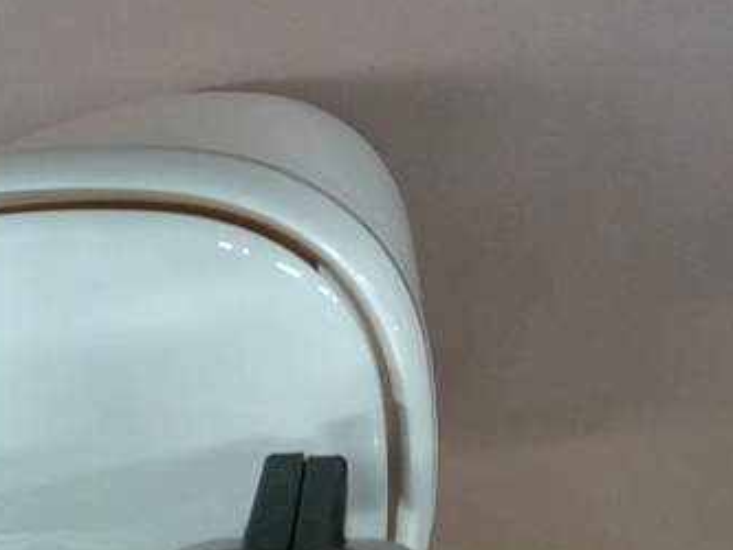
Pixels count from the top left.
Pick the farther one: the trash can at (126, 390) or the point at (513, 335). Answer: the point at (513, 335)
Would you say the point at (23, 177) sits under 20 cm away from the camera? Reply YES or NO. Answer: YES
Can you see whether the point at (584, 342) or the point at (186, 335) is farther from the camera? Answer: the point at (584, 342)
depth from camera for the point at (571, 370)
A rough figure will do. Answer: 31 cm
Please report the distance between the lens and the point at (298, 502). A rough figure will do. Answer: 14 cm
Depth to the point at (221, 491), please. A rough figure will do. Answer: 17 cm
